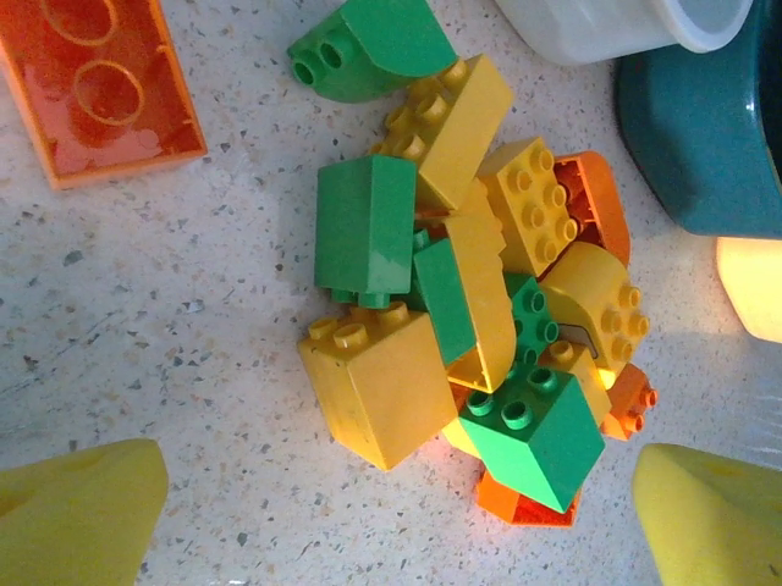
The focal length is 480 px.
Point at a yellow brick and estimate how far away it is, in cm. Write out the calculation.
Location: (379, 391)
Opposite edges: (355, 308), (407, 457)
Size in pixels = √((407 − 355)² + (457 − 308)²) = 158 px
Real size ≈ 4.8 cm
Depth = focal length × real size ÷ size in pixels = 480 × 4.8 ÷ 158 = 14.6 cm
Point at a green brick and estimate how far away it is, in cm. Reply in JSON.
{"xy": [374, 43], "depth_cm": 12.5}
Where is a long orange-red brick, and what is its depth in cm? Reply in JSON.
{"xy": [98, 81], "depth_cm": 10.1}
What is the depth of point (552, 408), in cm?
15.4
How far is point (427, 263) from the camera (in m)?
0.14
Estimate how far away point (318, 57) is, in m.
0.14
